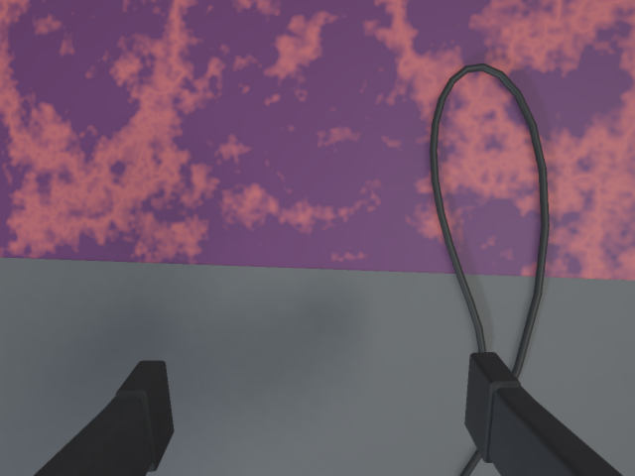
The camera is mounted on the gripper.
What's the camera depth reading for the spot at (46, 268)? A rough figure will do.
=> 249mm
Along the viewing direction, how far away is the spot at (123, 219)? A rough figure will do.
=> 242mm
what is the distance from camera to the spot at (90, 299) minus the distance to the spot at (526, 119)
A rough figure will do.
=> 37mm
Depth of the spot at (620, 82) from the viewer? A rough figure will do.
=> 206mm
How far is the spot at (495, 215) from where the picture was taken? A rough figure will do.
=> 215mm
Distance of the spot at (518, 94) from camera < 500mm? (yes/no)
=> yes
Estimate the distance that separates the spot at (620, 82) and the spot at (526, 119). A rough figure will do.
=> 48mm
